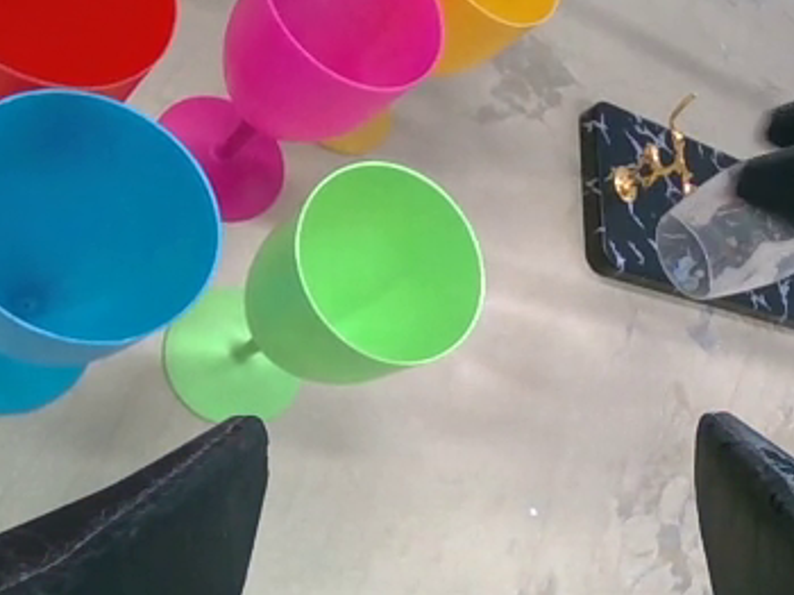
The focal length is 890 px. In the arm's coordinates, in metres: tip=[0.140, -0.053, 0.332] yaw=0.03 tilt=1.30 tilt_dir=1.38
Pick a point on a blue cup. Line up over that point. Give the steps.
Blue cup: pixel (75, 219)
Going straight down, the gripper lands at: (55, 568)
Offset right in the image ≈ -0.035 m, ignoring height (the point only appears right of the landing spot because of the viewpoint)
Offset up in the image ≈ 0.119 m
Image right, in the arm's axes = (cos(yaw), sin(yaw)) = (cos(0.03), sin(0.03)) = (1.000, 0.030)
Image up, in the arm's axes = (-sin(yaw), cos(yaw)) = (-0.030, 1.000)
Move = offset right × image right + offset up × image up = -0.035 × (1.000, 0.030) + 0.119 × (-0.030, 1.000) = (-0.039, 0.118) m
Goal = tip + move = (0.140, -0.053) + (-0.039, 0.118) = (0.101, 0.065) m
Distance to move = √((-0.039)² + 0.118²) = 0.124 m
Lined up before the move (within 0.02 m)? 0.124 ≥ 0.02, so no
